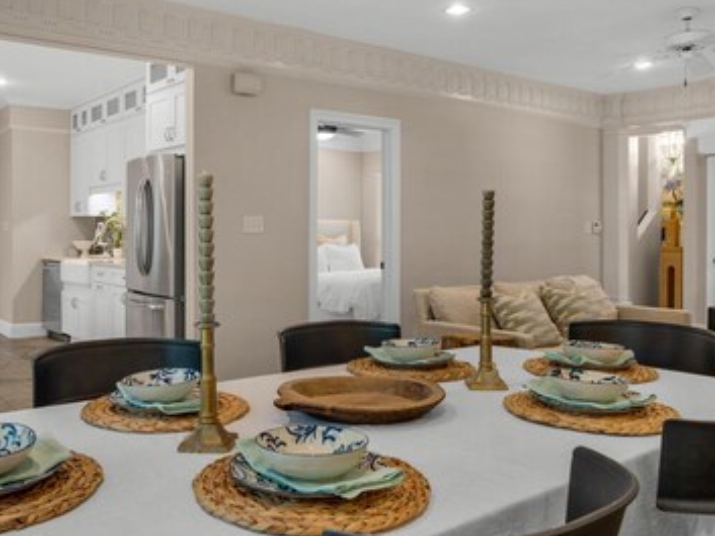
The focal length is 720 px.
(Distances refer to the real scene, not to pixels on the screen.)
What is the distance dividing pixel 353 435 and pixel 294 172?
3.65 meters

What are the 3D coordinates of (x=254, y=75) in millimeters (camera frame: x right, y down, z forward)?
(-650, -1206, 4376)

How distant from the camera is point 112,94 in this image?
660cm

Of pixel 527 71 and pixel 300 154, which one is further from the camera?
pixel 527 71

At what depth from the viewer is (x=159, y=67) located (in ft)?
15.4

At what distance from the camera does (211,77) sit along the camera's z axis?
427cm

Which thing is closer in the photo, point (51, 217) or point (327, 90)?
point (327, 90)

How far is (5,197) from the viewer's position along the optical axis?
7.30m

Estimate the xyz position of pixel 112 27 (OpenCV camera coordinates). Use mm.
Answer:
(-1356, -1335, 3776)

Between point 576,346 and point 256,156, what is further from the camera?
point 256,156

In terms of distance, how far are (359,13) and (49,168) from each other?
179 inches

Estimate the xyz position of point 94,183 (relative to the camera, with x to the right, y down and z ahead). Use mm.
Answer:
(-2662, -859, 6963)

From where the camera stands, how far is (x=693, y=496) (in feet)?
4.11

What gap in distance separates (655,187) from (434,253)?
15.3 feet

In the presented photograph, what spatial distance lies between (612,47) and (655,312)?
2000 millimetres

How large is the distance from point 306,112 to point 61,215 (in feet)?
13.1

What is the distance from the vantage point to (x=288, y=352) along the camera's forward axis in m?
2.27

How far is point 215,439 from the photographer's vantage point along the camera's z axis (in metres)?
1.29

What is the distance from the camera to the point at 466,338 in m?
4.41

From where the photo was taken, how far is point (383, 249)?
5.43m

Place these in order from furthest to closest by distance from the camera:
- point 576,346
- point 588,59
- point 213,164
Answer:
point 588,59 → point 213,164 → point 576,346

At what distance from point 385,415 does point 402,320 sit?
4.00m

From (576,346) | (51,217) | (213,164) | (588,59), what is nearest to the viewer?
(576,346)
